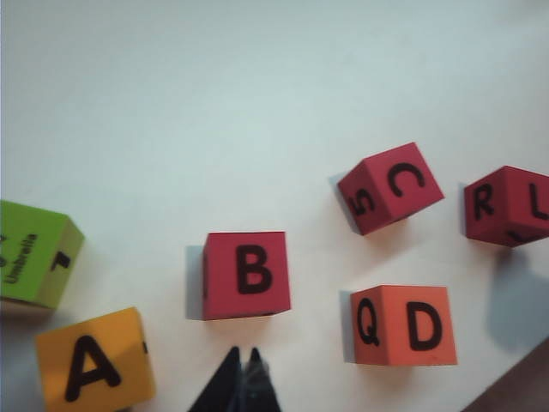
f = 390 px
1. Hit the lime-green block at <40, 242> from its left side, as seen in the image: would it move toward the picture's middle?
yes
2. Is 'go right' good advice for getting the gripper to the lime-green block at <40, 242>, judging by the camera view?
no
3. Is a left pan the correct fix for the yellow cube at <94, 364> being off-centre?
yes
